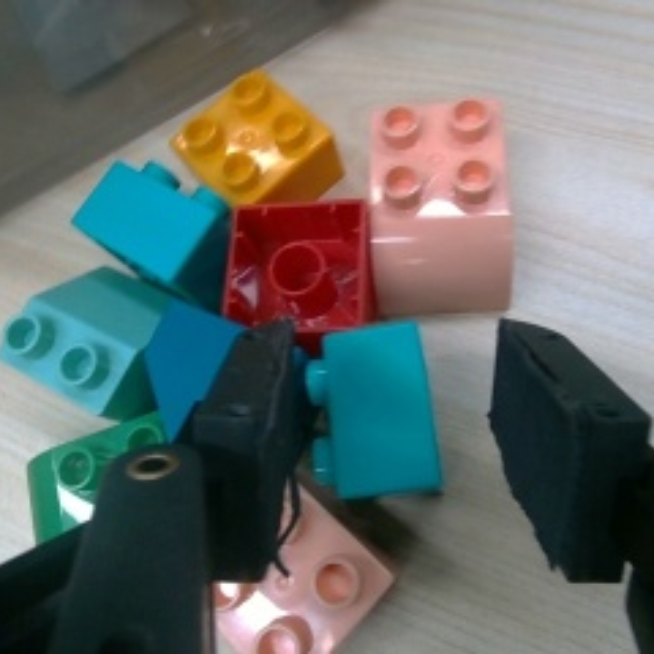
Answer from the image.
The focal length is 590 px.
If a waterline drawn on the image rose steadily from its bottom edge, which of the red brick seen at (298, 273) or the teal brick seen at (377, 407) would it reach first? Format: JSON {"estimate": "the teal brick"}
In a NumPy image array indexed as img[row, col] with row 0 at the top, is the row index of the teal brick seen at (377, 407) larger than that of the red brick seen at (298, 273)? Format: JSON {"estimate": "yes"}
